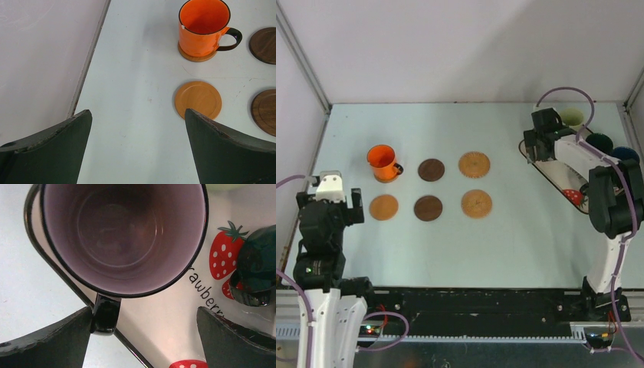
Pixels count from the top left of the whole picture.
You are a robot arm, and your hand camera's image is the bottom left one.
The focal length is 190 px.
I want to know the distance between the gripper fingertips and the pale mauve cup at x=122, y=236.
7 centimetres
